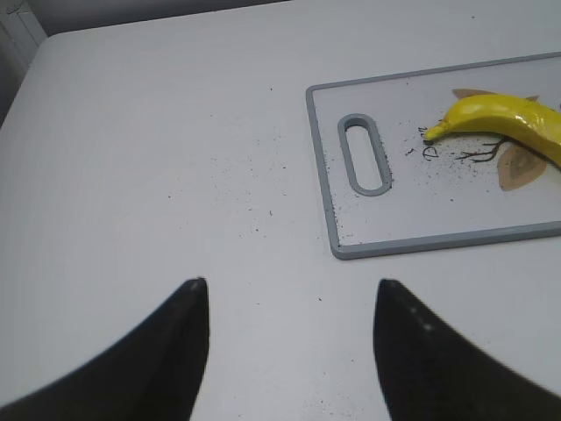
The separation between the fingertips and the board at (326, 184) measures 302 mm.
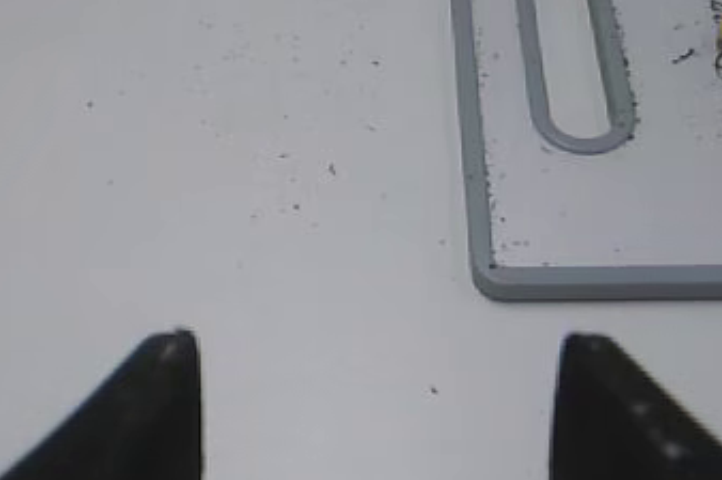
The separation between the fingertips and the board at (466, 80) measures 318 mm.
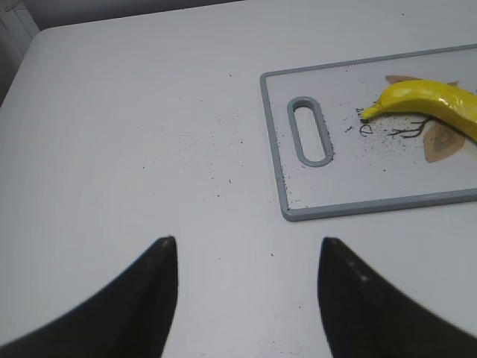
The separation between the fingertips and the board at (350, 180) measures 289 mm.
